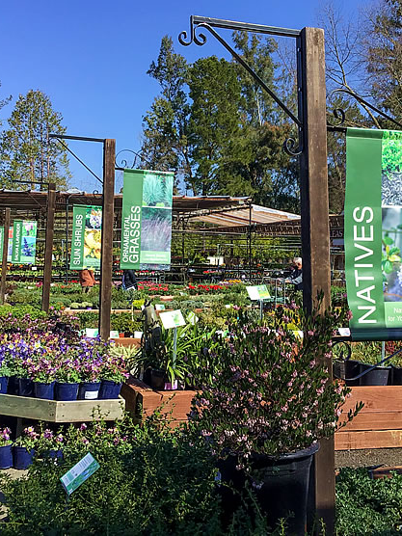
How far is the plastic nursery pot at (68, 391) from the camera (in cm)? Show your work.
Edges: (54, 391), (78, 391)
Actual size ≈ 19.8 cm
Apparent size = 78 - 54 = 24 px
Focal length ≈ 590 px
Distance = focal length * actual size / apparent size = 590 * 19.8 / 24 = 486.8 cm
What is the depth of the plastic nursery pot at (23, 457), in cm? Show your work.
Edges: (23, 447), (23, 469)
Actual size ≈ 18.5 cm
Apparent size = 469 - 447 = 22 px
Distance = focal length * actual size / apparent size = 590 * 18.5 / 22 = 496.1 cm
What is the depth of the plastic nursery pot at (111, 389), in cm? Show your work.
Edges: (99, 389), (120, 389)
Actual size ≈ 18.3 cm
Apparent size = 120 - 99 = 21 px
Distance = focal length * actual size / apparent size = 590 * 18.3 / 21 = 514.1 cm
